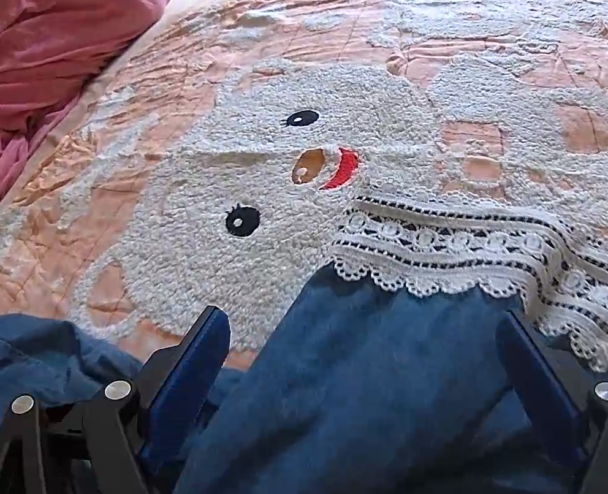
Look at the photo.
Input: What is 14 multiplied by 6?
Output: 84
Input: camera to the point at column 496, row 384 distance pls
Report lengths in cm.
Output: approx. 13.0 cm
Input: I want to know how far the point at column 374, row 492 is from the camera. Report lengths in cm.
Output: approx. 11.9 cm
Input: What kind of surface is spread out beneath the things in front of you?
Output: It is a peach-coloured bedspread with a fluffy white cartoon animal design.
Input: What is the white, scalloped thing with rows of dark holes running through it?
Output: It is a lace trim along the edge of the blue fabric.
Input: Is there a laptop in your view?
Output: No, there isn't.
